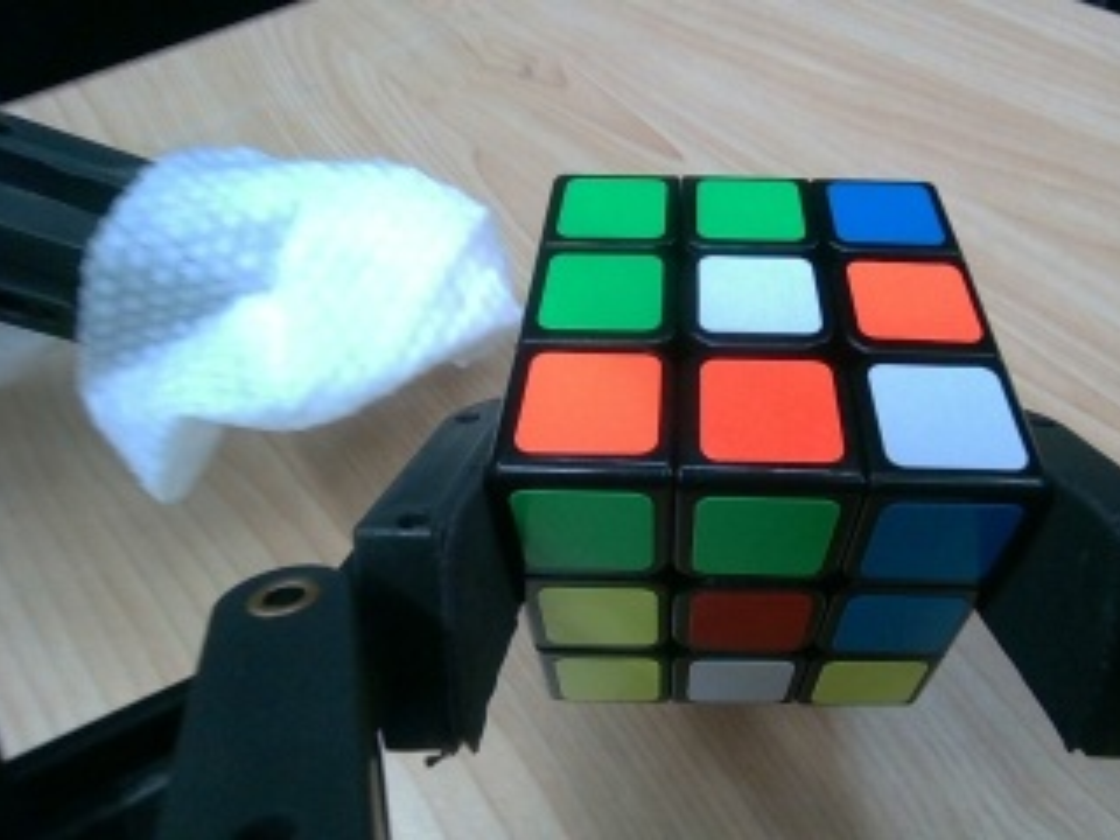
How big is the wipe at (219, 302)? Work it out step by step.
True size ≈ 6.7 cm
Endpoints: (80, 372), (453, 188)
Apparent size = sqrt((453 - 80)^2 + (372 - 188)^2) = 416 px
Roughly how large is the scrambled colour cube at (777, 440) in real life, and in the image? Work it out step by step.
True size ≈ 5.0 cm
Endpoints: (502, 435), (1031, 445)
Apparent size = sqrt((1031 - 502)^2 + (445 - 435)^2) = 529 px
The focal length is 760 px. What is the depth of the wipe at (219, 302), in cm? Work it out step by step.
Distance from the camera = focal length * true size / apparent size = 760 * 6.7 / 416 = 12.2 cm
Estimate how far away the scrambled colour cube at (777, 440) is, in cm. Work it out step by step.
Distance from the camera = focal length * true size / apparent size = 760 * 5.0 / 529 = 7.2 cm
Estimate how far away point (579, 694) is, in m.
0.101
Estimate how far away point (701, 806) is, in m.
0.138
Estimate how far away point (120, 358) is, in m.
0.121
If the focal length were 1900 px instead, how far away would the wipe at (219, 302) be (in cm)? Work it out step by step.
Distance from the camera = focal length * true size / apparent size = 1900 * 6.7 / 416 = 30.6 cm
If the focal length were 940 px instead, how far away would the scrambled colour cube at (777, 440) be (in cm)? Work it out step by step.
Distance from the camera = focal length * true size / apparent size = 940 * 5.0 / 529 = 8.9 cm
